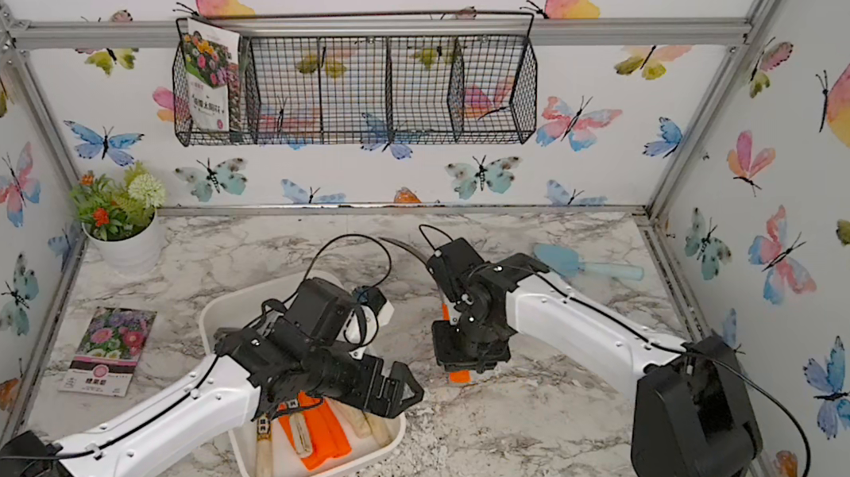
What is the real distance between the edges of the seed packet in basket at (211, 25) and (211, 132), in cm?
15.9
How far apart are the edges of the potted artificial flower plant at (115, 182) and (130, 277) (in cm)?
18.8
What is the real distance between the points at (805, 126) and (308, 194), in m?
0.840
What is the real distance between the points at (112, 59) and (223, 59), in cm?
25.4
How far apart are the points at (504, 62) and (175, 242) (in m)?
0.690
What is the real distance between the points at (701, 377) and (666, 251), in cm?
78.5
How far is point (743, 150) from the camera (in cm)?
100.8
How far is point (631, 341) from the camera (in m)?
0.545
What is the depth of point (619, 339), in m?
0.550
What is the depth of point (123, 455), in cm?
46.5
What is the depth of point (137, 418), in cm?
49.4
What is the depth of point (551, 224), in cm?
121.3
